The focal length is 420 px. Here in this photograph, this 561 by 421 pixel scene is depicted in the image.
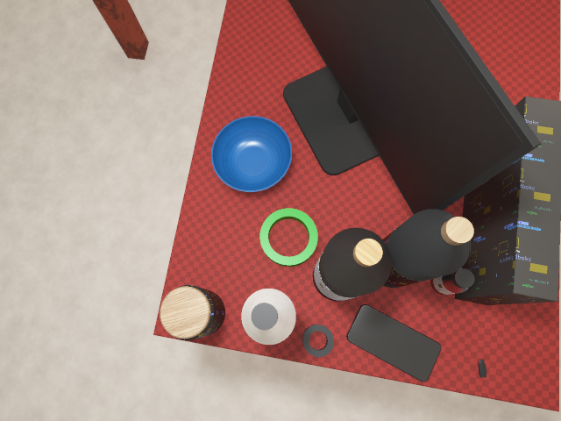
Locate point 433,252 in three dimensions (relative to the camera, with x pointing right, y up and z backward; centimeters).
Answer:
(18.4, -5.0, -51.4)

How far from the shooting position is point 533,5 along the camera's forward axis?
90.6 cm

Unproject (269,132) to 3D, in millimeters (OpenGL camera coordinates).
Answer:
(-22, 155, -820)

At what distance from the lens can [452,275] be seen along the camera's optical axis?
0.69 metres

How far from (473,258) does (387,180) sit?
8.20 inches

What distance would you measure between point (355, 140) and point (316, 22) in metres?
0.23

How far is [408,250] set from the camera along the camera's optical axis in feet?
1.78

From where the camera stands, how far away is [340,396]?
143.5 cm

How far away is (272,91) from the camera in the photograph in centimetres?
86.9

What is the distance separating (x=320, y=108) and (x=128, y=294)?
1074mm

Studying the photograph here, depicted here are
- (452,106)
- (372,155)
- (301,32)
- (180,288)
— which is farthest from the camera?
(301,32)

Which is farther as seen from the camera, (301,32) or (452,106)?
(301,32)

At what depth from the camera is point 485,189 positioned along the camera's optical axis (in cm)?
71.8

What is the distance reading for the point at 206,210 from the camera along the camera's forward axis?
808mm

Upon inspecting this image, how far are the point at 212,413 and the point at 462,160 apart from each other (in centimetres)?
127.4

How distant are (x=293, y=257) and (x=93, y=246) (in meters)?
1.11

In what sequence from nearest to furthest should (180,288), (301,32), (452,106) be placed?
(452,106) < (180,288) < (301,32)

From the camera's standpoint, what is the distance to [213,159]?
78.5 cm

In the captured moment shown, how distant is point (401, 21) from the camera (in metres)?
0.49

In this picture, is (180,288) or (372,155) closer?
(180,288)

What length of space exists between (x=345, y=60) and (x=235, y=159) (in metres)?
0.28

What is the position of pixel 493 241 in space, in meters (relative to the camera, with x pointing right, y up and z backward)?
(0.322, -0.047, -0.651)
